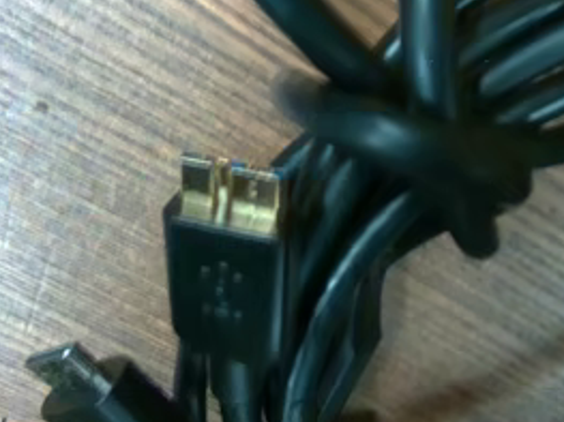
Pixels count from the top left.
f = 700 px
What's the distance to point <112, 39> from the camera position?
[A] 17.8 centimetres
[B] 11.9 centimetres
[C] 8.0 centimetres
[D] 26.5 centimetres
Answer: [B]
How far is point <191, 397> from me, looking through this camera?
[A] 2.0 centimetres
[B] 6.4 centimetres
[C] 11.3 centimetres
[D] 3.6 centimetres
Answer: [C]
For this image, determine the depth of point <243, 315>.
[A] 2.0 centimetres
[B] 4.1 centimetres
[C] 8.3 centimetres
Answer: [C]
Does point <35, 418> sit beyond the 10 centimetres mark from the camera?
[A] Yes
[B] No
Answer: [A]
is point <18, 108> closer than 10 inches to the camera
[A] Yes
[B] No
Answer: [A]
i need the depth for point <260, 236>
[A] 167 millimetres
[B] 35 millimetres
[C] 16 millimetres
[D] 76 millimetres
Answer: [D]
